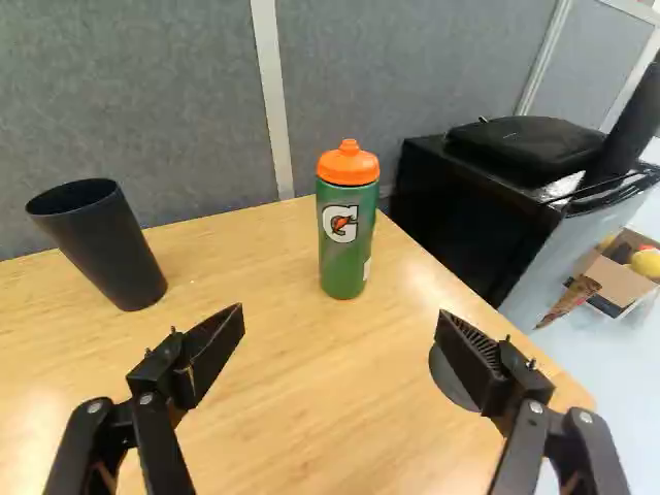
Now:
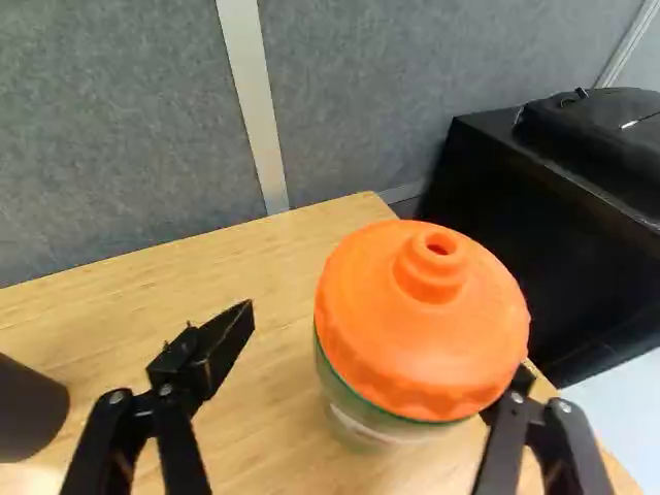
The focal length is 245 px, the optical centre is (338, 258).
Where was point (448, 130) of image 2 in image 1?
[401, 149]
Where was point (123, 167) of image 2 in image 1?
[196, 164]
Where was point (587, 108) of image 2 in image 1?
[484, 129]
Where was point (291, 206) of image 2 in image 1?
[295, 195]
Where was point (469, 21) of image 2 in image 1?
[406, 81]
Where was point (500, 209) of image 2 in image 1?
[438, 196]
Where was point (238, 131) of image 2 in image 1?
[266, 145]
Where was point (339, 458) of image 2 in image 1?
[329, 301]
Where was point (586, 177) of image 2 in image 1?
[480, 168]
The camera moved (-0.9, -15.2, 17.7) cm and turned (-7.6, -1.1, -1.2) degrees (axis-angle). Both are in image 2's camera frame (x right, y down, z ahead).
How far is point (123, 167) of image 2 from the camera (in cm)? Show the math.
Match in image 1: (196, 164)
Lens distortion: small
With the camera's turn undone = (196, 164) rotated by (7.6, 1.1, 1.2) degrees = (196, 123)
Parallax in x = 196 - 123 = 73 px
Pixels from centre = 196 - 338 = -142 px
Depth = (focal length * move right - pixels from centre * move ahead) / parallax = (245 * (-0.9) - (-142) * 17.7) / 73 = (-220.5 - (-2513.4)) / 73 = 2292.9 / 73 = 31.4 cm
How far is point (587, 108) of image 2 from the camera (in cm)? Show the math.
Match in image 1: (484, 129)
Lens distortion: too large to triangulate
Depth ≈ 37.3 cm
